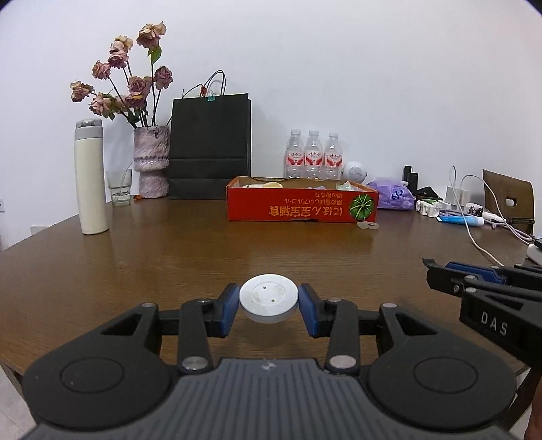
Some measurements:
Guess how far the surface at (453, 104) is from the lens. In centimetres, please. 74.0 cm.
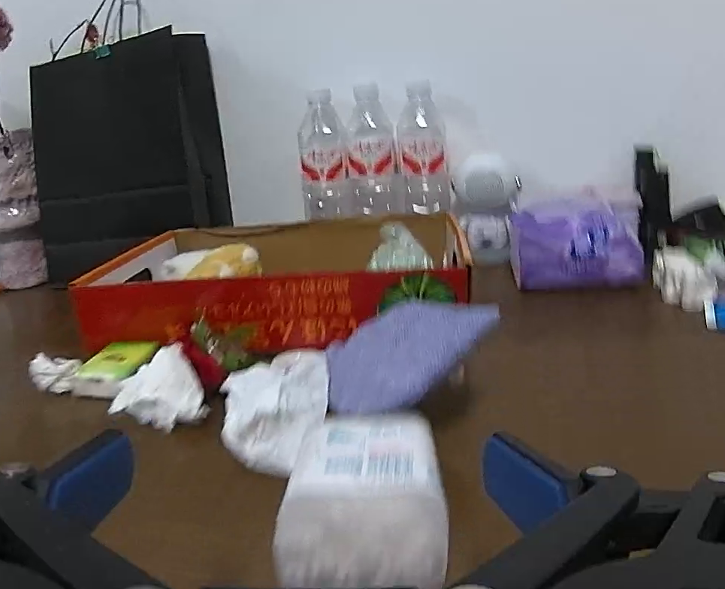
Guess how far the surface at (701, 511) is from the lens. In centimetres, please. 7.1 cm.
